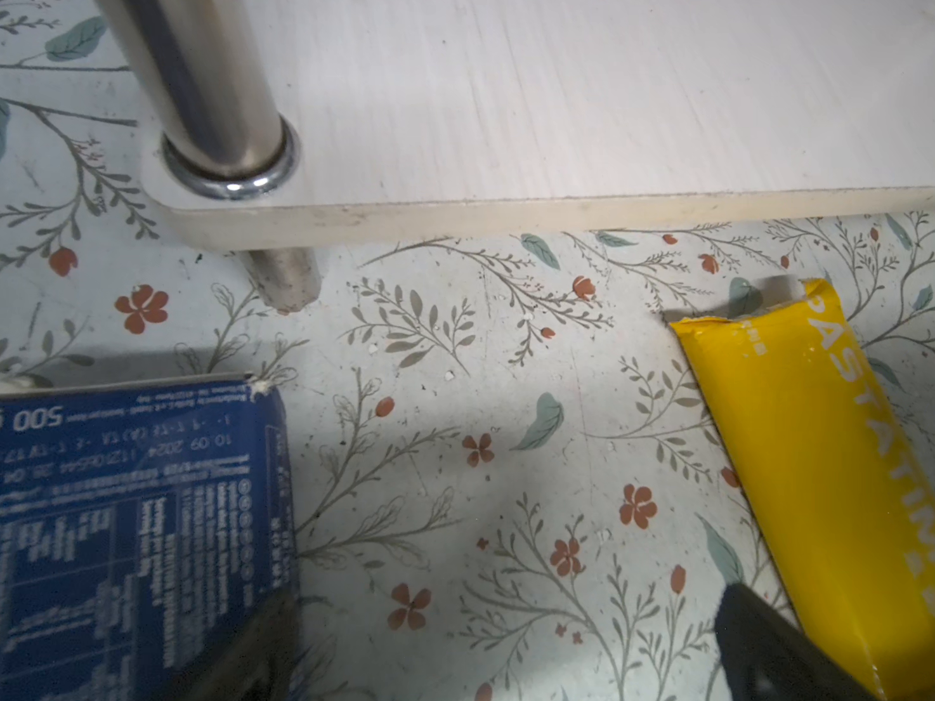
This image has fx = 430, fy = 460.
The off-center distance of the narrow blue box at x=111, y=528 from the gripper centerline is 94mm to the left.
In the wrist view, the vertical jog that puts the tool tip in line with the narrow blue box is 10mm up.
